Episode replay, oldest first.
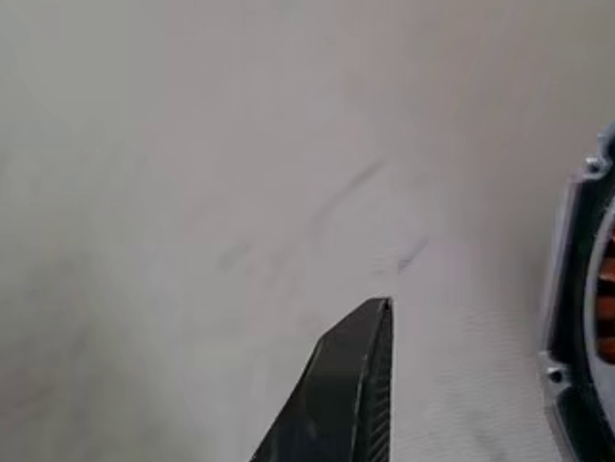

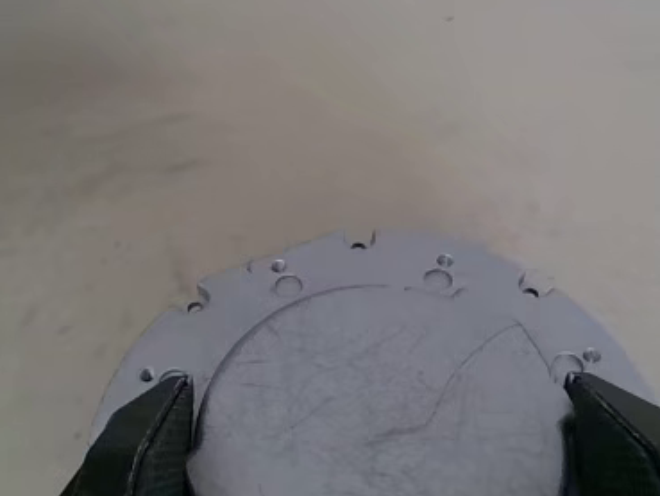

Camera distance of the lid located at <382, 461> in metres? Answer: Depth: 0.095 metres.
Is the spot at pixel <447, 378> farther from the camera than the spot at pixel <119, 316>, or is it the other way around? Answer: My answer is the spot at pixel <119, 316>.
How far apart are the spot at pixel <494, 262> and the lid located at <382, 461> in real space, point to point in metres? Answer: Around 0.045 metres.
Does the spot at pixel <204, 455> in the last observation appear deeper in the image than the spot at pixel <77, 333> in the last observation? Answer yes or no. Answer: no
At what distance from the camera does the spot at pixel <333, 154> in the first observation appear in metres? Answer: I'd estimate 0.174 metres.
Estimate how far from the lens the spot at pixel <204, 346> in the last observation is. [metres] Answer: About 0.112 metres from the camera.
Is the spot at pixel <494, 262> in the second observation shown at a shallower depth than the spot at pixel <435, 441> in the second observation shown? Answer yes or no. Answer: no
